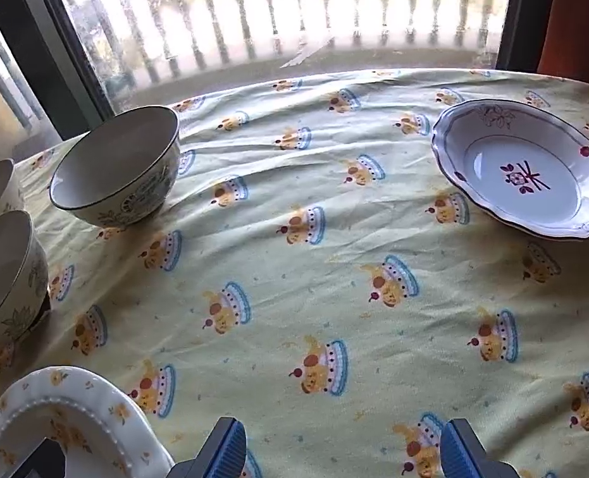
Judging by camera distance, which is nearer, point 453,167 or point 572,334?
point 572,334

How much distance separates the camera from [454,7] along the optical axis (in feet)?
5.311

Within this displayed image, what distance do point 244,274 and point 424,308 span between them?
13.0 centimetres

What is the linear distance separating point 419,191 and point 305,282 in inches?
4.89

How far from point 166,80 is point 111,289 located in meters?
0.481

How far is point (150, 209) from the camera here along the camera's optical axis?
308mm

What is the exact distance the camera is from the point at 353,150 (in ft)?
1.146

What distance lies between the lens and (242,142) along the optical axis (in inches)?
15.07

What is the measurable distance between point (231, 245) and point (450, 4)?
6.427 ft

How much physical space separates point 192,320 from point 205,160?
173 mm

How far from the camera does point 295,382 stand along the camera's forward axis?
0.230 metres

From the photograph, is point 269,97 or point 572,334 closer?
point 572,334

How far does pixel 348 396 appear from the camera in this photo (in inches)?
8.63

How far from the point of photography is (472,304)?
0.792 ft

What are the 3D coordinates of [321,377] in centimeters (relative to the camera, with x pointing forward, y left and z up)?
(22.9, -1.6, -8.5)

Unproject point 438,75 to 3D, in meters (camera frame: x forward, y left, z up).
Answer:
(0.420, -0.162, 0.205)

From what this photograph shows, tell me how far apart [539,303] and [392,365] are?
11.8cm

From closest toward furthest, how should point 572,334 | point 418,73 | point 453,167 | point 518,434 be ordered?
point 518,434, point 572,334, point 453,167, point 418,73

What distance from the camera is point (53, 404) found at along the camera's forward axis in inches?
8.03

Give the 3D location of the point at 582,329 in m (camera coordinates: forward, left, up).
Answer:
(0.217, -0.203, -0.054)

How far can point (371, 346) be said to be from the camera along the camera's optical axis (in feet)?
0.775

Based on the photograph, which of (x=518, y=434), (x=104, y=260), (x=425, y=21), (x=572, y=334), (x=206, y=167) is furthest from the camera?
(x=425, y=21)
